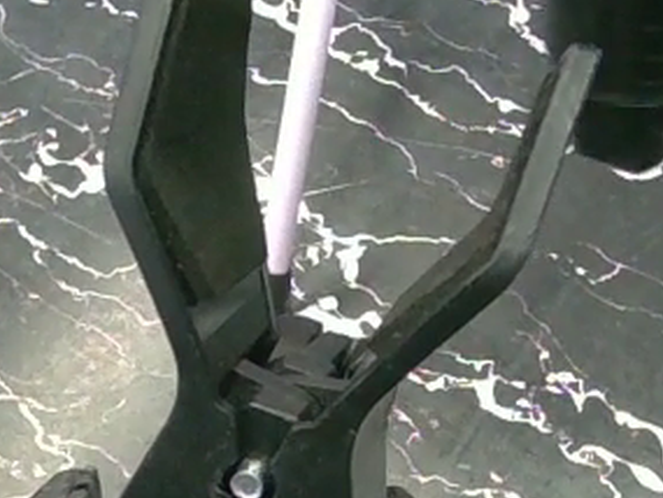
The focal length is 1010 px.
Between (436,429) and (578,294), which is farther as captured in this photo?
(578,294)

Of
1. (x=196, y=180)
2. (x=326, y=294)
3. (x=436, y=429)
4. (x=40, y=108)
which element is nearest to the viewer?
(x=196, y=180)

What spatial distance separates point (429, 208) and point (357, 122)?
0.06m

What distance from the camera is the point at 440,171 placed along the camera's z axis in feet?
1.58

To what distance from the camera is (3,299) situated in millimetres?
446

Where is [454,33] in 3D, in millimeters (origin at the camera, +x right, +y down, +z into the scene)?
(60, -105, 523)

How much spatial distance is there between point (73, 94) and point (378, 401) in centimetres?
42.6

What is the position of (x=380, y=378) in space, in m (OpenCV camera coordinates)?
(0.005, 0.014, 0.111)

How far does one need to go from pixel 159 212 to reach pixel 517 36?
1.460 ft

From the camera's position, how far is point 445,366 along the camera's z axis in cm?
43.1

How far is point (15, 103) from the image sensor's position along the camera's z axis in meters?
0.50

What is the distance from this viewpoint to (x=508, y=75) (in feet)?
1.67

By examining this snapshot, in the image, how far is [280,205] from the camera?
1.375ft

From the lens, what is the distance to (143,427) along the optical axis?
41.6 cm

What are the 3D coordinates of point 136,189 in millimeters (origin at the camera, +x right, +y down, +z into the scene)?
(-20, -6, 100)

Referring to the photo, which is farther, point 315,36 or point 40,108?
point 40,108

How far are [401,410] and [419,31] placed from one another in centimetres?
20.3

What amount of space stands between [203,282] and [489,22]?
443 mm

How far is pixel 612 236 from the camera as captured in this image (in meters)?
0.46

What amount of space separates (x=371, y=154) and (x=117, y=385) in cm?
16.2

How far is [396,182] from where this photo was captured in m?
0.48

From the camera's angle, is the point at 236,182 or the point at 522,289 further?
the point at 522,289

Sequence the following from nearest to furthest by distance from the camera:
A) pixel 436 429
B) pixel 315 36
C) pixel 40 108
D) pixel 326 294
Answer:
pixel 315 36 → pixel 436 429 → pixel 326 294 → pixel 40 108
